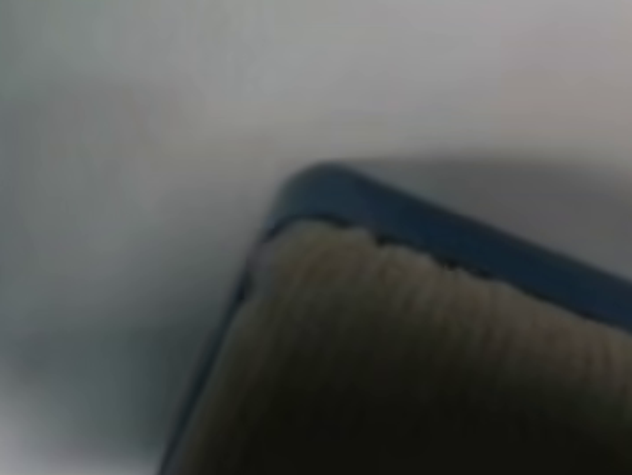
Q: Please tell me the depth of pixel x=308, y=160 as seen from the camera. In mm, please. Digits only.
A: 123
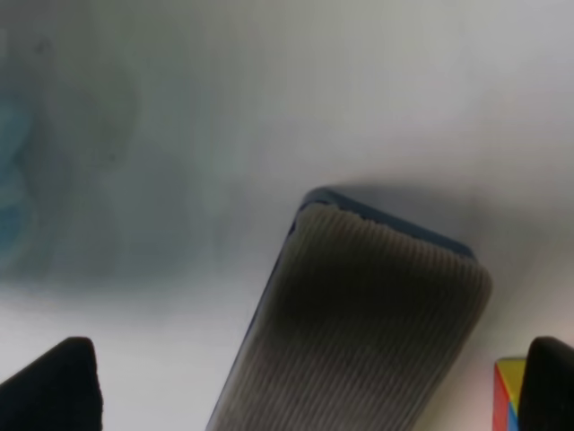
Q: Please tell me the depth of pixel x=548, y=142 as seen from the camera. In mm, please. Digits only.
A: 162
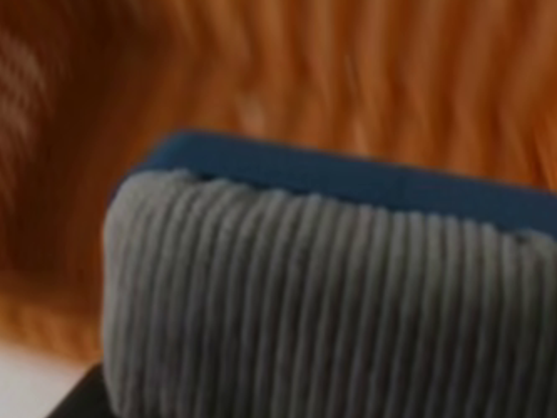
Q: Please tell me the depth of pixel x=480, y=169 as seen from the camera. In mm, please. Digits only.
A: 449
